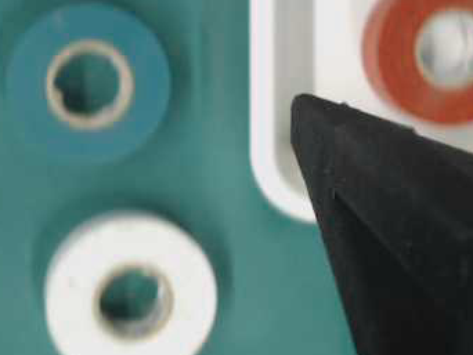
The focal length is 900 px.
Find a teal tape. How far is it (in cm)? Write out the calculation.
Pixel: (76, 22)
Opposite edges: (7, 82), (169, 82)
Apparent size = 169 - 7 = 162 px
Actual size ~ 6.9 cm
Depth = focal length * actual size / apparent size = 900 * 6.9 / 162 = 38.3 cm
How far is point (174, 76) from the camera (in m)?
0.401
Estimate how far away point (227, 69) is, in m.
0.405
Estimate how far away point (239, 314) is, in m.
0.414
